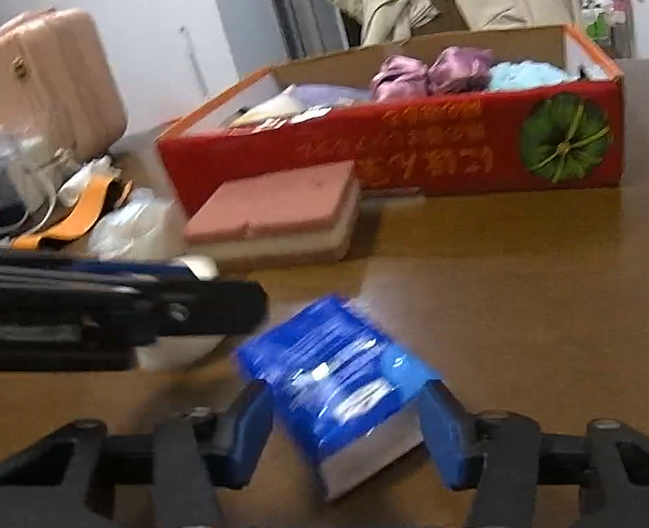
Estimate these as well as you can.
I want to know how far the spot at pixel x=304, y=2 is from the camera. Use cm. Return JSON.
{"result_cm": 380.0}
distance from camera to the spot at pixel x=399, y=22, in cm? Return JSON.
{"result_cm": 102.9}
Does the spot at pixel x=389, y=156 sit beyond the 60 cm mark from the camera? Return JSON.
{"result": false}
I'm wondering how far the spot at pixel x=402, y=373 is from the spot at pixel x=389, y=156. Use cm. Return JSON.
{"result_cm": 18.1}
